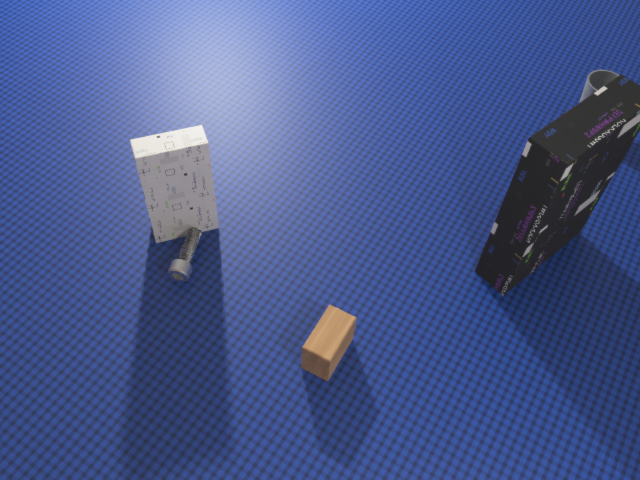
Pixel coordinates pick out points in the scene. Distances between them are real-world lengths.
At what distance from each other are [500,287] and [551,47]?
61.6 centimetres

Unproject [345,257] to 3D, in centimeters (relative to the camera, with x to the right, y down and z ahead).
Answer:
(3.8, 2.6, 98.8)

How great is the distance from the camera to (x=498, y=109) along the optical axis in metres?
1.20

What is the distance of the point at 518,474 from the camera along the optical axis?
80.5 centimetres

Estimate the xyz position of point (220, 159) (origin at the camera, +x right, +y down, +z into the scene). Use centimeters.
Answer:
(-16.4, -13.3, 109.7)

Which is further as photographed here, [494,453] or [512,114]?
[512,114]

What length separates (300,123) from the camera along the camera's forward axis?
115.8cm

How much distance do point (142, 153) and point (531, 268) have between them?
0.57m

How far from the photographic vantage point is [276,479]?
78.8 centimetres

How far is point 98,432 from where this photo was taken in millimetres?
813

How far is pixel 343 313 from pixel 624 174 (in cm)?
58.3

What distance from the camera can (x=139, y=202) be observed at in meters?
1.03

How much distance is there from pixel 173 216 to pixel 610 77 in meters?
0.77

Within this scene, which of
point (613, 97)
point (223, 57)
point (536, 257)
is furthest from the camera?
point (223, 57)

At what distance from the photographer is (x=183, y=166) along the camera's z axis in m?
0.89

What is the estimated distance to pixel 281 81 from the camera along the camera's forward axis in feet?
4.01

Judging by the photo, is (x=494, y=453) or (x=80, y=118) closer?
(x=494, y=453)
